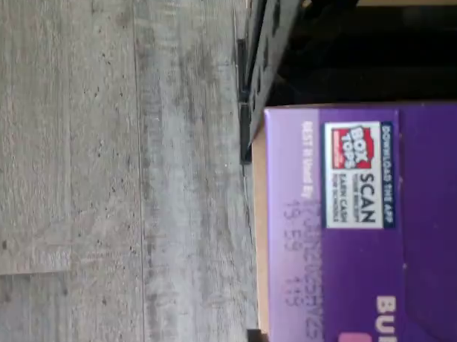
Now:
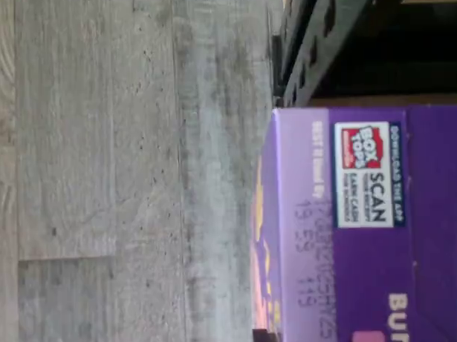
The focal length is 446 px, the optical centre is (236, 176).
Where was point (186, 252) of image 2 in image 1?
[146, 266]
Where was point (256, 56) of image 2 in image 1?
[221, 60]
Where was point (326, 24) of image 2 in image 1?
[274, 22]
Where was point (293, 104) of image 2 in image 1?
[253, 111]
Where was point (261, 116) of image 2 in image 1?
[227, 122]
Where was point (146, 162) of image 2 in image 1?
[105, 170]
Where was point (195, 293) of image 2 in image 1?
[155, 310]
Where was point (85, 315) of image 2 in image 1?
[36, 335]
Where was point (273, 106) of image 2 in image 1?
[239, 111]
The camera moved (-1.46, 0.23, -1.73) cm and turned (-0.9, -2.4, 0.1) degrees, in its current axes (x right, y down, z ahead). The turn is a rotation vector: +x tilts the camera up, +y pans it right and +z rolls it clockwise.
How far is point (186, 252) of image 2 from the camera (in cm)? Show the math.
In image 1: (146, 266)
Lens distortion: small
Corrected for the turn = (146, 266) rotated by (0.9, 2.4, -0.1) degrees = (166, 258)
Disparity in x = 166 - 186 = -20 px
Pixels from centre = 166 - 236 = -70 px
Depth = (focal length * move right - pixels from centre * move ahead) / disparity = (446 * (-1.46) - (-70) * (-1.73)) / (-20) = (-651.16 - 121.1) / (-20) = -772.26 / (-20) = 38.6 cm
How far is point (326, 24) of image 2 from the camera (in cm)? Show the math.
In image 1: (274, 22)
Lens distortion: small
Corrected for the turn = (274, 22) rotated by (0.9, 2.4, -0.1) degrees = (293, 13)
Disparity in x = 293 - 326 = -33 px
Pixels from centre = 293 - 236 = 57 px
Depth = (focal length * move right - pixels from centre * move ahead) / disparity = (446 * (-1.46) - 57 * (-1.73)) / (-33) = (-651.16 - (-98.61)) / (-33) = -552.55 / (-33) = 16.7 cm
